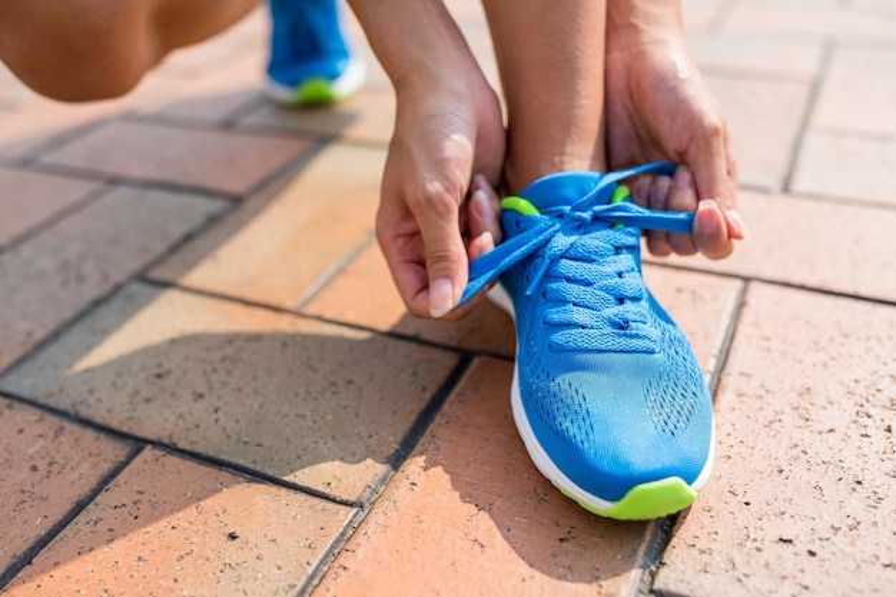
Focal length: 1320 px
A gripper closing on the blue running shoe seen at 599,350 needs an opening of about 81 millimeters.
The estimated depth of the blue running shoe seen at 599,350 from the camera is 627 millimeters.
